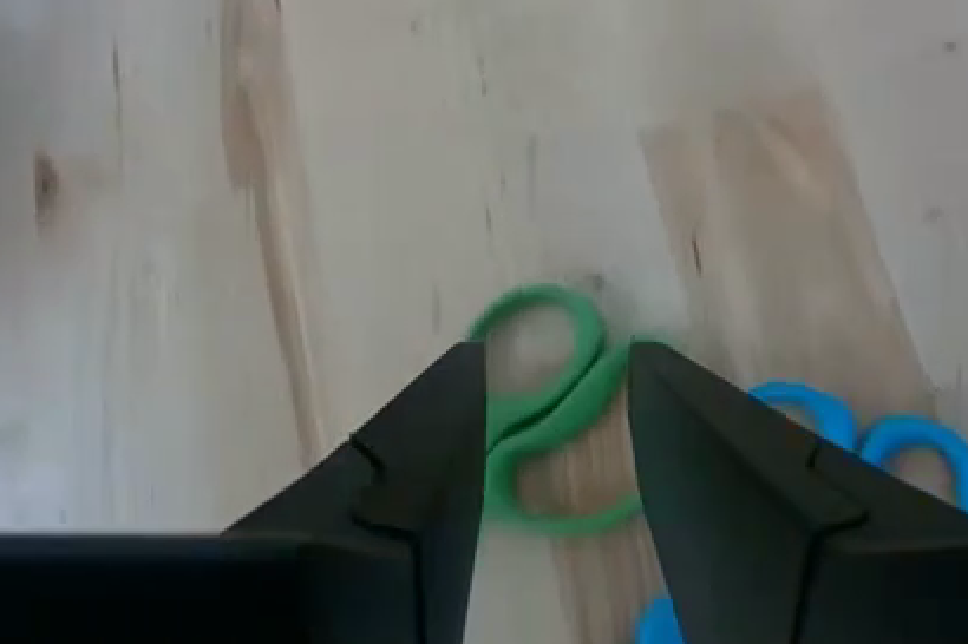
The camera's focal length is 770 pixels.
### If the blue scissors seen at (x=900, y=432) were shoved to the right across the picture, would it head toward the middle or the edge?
the edge

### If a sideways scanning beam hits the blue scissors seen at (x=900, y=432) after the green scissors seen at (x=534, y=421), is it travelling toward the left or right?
right

